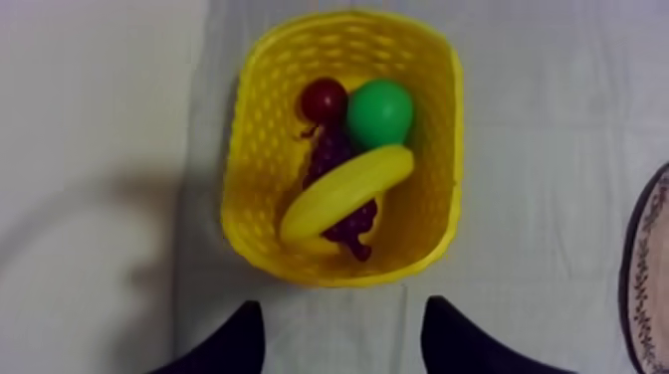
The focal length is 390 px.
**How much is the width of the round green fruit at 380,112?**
Around 0.061m

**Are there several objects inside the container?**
Yes, there are.

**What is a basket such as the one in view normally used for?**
It is normally used for holding or carrying items.

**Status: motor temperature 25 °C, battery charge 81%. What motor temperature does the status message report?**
25 °C

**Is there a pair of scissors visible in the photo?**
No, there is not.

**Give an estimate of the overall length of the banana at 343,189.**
Around 0.132m

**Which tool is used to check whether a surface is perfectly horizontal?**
A spirit level

